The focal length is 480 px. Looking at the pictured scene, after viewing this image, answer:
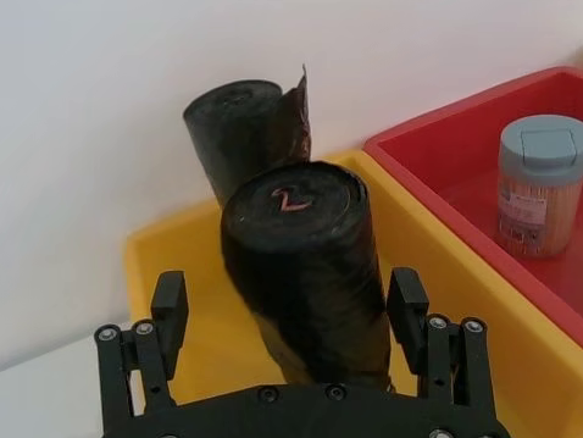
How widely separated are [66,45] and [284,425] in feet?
0.84

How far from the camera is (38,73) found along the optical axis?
275 mm

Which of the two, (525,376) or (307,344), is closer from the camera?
(307,344)

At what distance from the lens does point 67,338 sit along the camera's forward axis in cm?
37.8

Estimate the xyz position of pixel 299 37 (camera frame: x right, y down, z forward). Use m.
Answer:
(0.005, -0.122, 0.323)

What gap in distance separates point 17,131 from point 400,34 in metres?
0.26

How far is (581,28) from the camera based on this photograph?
1.292 feet

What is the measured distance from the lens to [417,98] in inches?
14.84

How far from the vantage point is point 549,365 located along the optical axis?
197 mm

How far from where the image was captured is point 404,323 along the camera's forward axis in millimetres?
158

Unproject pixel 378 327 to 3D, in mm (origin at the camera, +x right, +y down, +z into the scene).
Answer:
(32, 40, 175)

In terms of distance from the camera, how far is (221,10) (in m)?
0.30

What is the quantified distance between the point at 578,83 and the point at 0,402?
1.521 ft

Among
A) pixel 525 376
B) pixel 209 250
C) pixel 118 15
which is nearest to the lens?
pixel 525 376

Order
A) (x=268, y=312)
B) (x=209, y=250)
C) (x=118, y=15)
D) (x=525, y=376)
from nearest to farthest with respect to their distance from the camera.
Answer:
(x=268, y=312), (x=525, y=376), (x=118, y=15), (x=209, y=250)

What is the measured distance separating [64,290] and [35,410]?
8.6cm

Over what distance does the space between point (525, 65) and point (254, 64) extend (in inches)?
8.96

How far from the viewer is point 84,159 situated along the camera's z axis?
31.4cm

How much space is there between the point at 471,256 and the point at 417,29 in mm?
191

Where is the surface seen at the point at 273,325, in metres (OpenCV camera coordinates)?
(-0.006, 0.035, 0.157)

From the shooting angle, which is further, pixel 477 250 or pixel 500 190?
pixel 500 190

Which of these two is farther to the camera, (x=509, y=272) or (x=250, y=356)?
(x=250, y=356)

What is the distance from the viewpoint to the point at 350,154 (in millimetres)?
344
